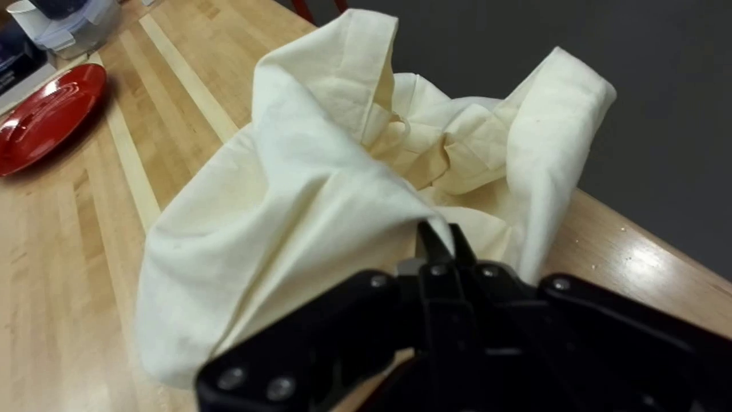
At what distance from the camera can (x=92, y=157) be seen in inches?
24.95

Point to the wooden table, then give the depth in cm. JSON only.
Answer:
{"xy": [52, 258], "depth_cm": 52.7}

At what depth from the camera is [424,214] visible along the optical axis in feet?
0.537

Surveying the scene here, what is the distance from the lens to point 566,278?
121 mm

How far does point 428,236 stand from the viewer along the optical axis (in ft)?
0.504

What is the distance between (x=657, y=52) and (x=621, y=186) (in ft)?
1.905

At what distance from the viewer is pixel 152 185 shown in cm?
54.2

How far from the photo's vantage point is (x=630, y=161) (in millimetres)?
1271

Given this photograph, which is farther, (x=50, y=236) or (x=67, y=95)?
(x=67, y=95)

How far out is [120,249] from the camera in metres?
0.492

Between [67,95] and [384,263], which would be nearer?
[384,263]

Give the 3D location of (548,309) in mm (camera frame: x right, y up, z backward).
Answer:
(43, -25, -100)

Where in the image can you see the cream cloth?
(311, 188)

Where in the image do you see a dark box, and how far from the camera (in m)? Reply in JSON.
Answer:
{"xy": [18, 64], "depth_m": 0.948}

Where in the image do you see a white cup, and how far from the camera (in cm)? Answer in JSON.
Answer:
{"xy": [30, 22], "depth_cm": 88.3}

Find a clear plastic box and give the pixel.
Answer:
(83,38)

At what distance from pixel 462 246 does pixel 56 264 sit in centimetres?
56.1

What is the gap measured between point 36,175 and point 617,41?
177.7 cm

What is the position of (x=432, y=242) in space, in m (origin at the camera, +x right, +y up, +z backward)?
(0.023, -0.013, -0.149)

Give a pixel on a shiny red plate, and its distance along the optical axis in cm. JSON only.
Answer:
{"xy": [50, 119], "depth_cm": 75.9}

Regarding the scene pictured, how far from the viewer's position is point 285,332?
96 mm

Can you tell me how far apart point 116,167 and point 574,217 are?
586 millimetres

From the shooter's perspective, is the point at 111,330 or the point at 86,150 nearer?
the point at 111,330
